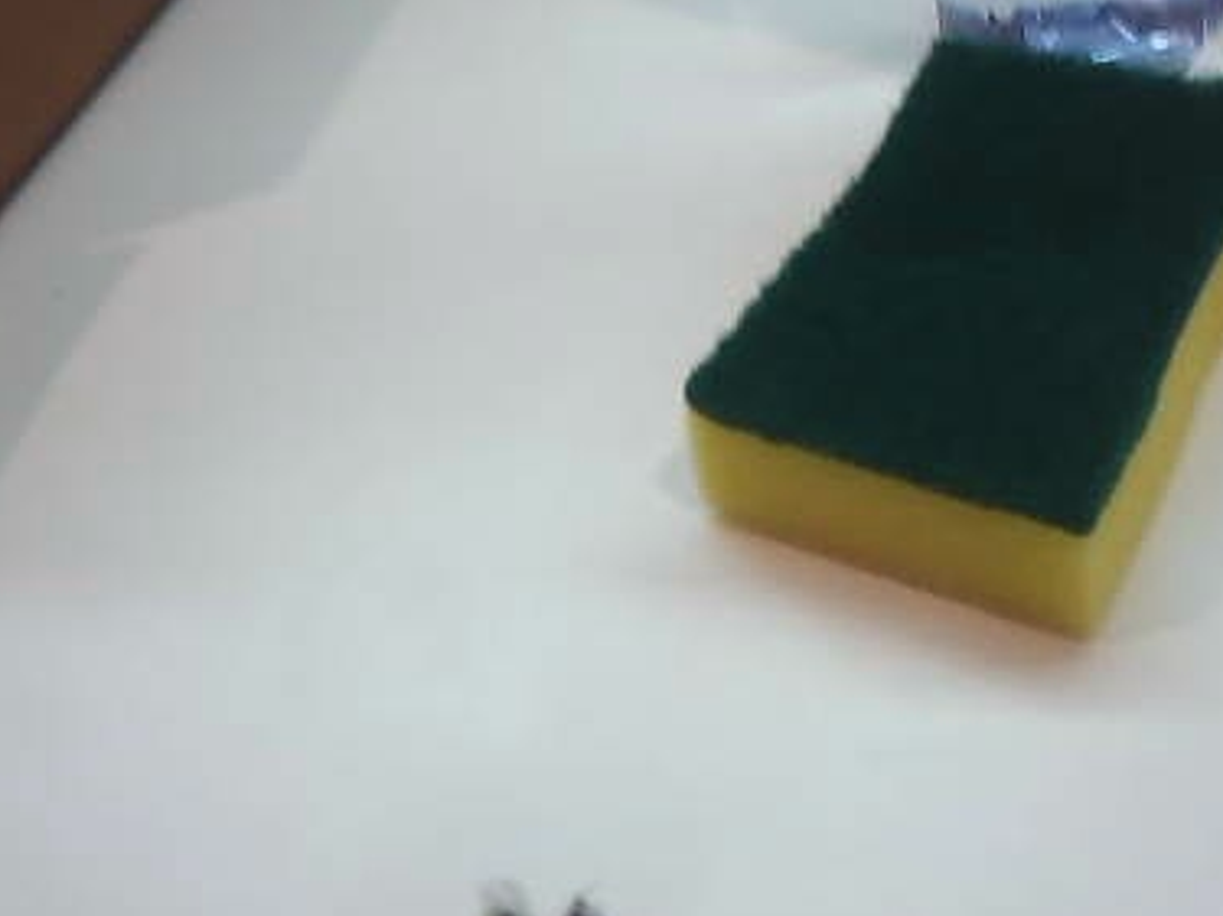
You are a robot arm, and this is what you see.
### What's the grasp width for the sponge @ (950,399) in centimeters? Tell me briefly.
That'd be about 6.8 cm.

